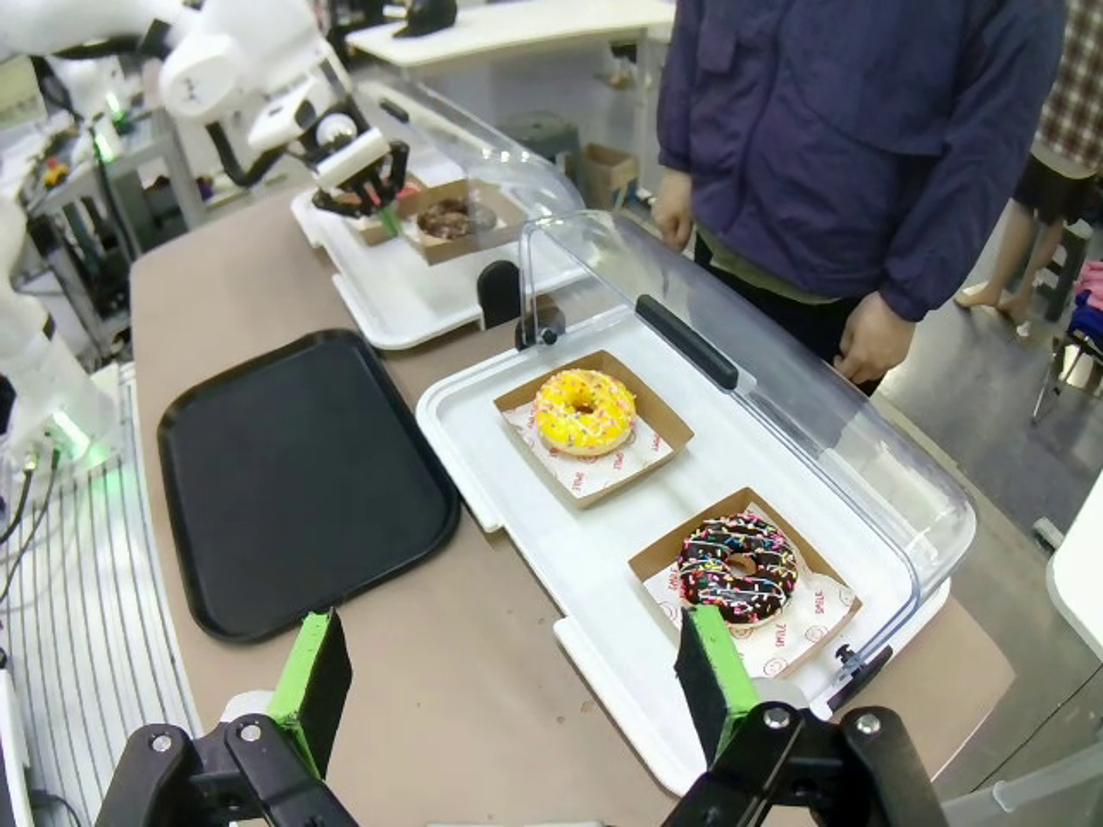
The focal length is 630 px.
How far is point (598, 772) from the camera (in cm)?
39.1
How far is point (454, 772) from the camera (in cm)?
41.4
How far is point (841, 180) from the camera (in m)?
0.560
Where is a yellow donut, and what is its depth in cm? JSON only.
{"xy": [583, 409], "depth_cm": 58.8}
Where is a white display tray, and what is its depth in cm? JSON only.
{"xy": [623, 645], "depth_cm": 45.0}
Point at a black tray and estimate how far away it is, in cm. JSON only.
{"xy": [307, 490], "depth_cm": 58.3}
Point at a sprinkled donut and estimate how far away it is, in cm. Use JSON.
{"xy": [736, 564], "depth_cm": 45.7}
